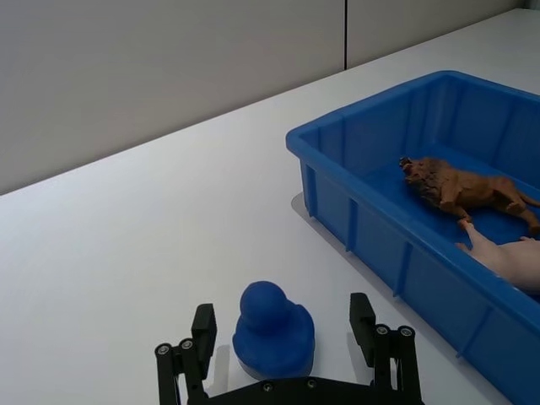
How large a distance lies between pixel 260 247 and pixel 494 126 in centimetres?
21.6

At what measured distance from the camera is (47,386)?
0.193 metres

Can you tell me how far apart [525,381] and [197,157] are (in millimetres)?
318

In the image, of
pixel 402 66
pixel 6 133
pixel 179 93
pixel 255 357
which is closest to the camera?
pixel 255 357

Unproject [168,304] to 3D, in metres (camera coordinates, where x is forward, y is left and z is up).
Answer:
(0.228, 0.071, -0.073)

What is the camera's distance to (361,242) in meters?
0.223

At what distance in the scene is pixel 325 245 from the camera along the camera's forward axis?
253 mm

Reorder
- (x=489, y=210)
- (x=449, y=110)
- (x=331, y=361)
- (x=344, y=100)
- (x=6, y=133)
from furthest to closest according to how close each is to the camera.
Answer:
(x=344, y=100), (x=6, y=133), (x=449, y=110), (x=489, y=210), (x=331, y=361)

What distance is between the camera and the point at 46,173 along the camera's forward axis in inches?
14.43

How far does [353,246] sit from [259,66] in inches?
12.07

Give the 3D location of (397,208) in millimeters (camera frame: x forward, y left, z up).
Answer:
(168, -64, -6)

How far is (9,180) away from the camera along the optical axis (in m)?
0.350

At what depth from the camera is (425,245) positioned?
151 mm

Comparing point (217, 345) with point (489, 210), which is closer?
point (217, 345)

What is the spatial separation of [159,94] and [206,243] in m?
0.218

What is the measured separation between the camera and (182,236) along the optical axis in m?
0.275

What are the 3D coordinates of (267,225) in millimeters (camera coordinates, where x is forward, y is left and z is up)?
(276, 3, -23)

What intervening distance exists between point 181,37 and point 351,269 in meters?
0.316

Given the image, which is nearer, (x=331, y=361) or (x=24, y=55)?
(x=331, y=361)

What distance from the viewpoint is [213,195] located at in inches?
12.30

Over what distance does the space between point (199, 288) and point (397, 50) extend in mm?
524

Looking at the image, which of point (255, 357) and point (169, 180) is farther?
point (169, 180)

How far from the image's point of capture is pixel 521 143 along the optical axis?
0.258 meters
